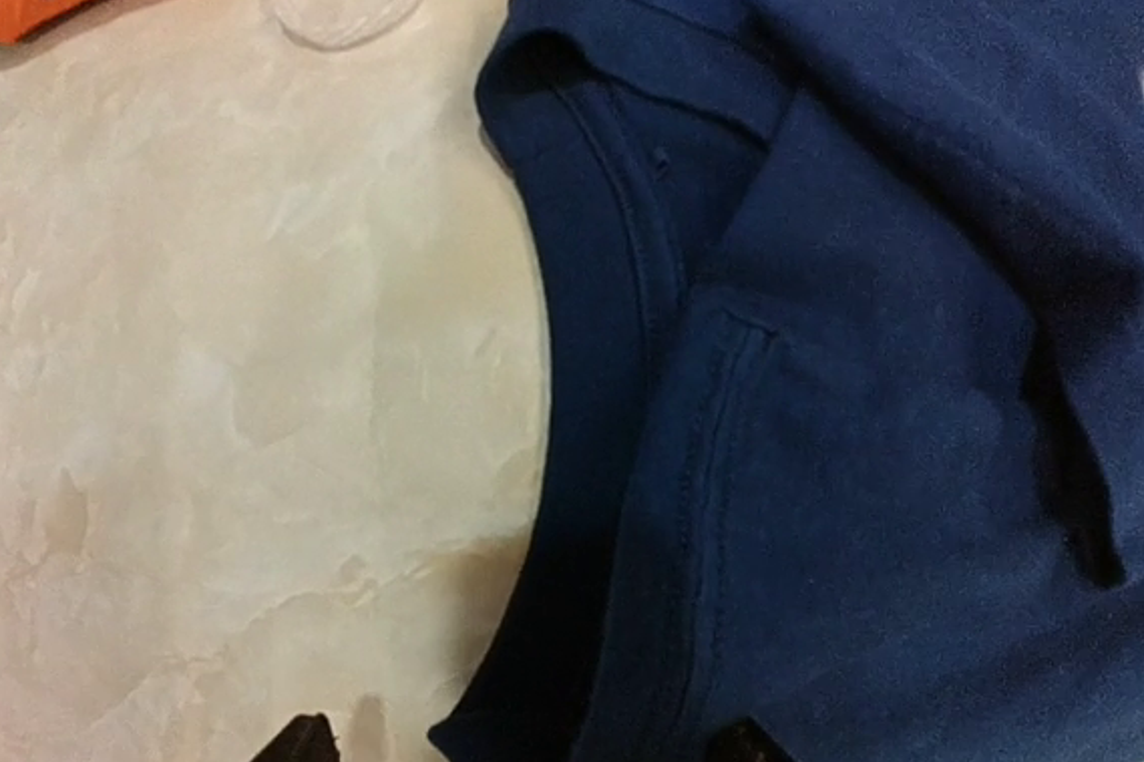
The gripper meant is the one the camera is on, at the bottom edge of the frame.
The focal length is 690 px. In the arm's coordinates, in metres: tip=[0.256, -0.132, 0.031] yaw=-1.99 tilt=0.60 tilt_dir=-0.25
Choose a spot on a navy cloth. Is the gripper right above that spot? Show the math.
Navy cloth: pixel (843, 175)
Going straight down, the gripper lands at: (537, 705)
Offset right in the image: about 0.061 m
Offset up in the image: about 0.101 m
Image right, in the arm's axes = (cos(yaw), sin(yaw)) = (cos(-1.99), sin(-1.99)) = (-0.407, -0.913)
Image up, in the arm's axes = (-sin(yaw), cos(yaw)) = (0.913, -0.407)
Move = offset right * image right + offset up * image up = 0.061 * (-0.407, -0.913) + 0.101 * (0.913, -0.407) = (0.067, -0.097) m
Target = tip + move = (0.256, -0.132) + (0.067, -0.097) = (0.323, -0.229) m
Length of the move = sqrt(0.067^2 + (-0.097)^2) = 0.118 m
Lined up (within 0.02 m)? 0.118 >= 0.02, so no
